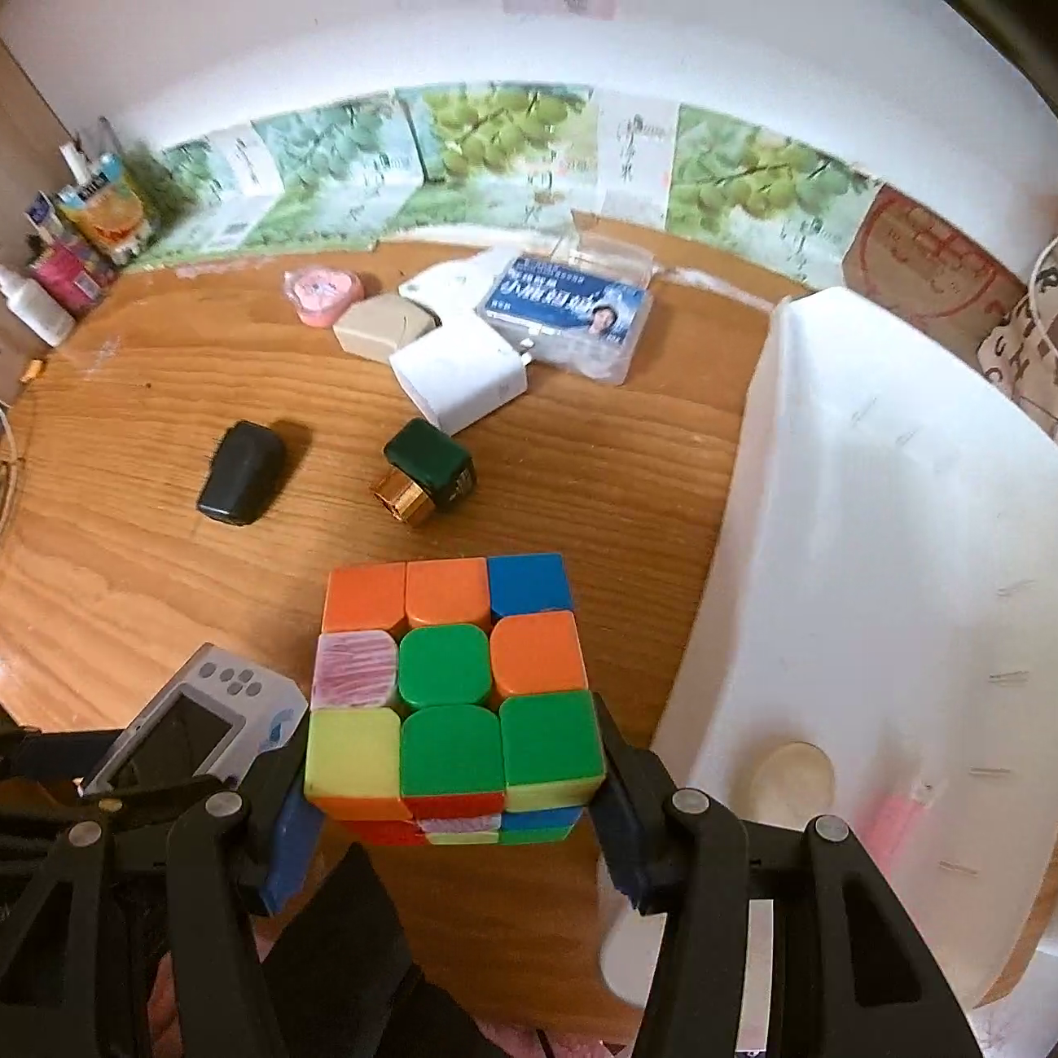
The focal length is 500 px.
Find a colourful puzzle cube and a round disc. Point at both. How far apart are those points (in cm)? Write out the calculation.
Colourful puzzle cube: at (451, 692), depth: about 9.3 cm
Round disc: at (789, 776), depth: about 18.9 cm
Gap in the image plane: about 17.5 cm
Depth gap = 18.9 - 9.3 = 9.6 cm
Straight-line distance = sqrt(gap in the image plane^2 + depth gap^2) = sqrt(17.5^2 + 9.6^2) = 20.0 cm
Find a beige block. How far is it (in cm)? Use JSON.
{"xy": [383, 326], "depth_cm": 27.0}
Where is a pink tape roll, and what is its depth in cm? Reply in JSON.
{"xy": [323, 294], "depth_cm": 29.7}
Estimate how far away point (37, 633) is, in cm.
29.0
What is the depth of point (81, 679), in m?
0.272
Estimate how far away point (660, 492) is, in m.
0.244
